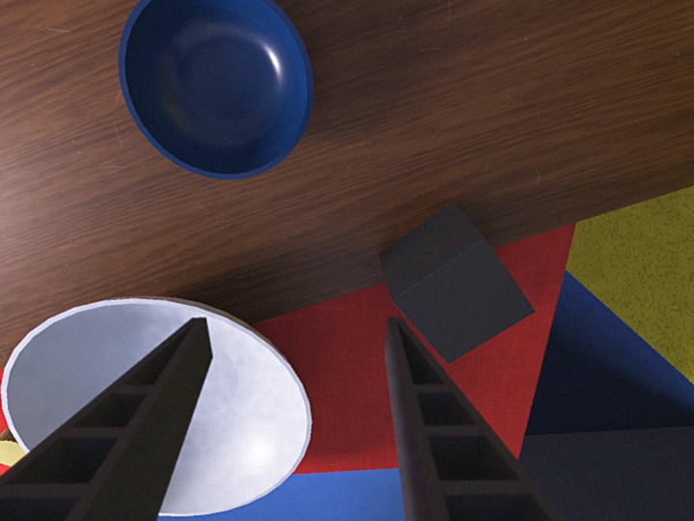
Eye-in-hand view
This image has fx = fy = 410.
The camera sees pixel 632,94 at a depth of 237 millimetres.
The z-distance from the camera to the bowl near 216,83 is 220 millimetres.
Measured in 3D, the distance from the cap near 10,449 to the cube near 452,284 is 358 millimetres.
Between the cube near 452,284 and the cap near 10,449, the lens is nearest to the cube.
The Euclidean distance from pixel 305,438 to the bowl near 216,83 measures 226 millimetres.
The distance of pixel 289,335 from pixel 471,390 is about 155 millimetres.
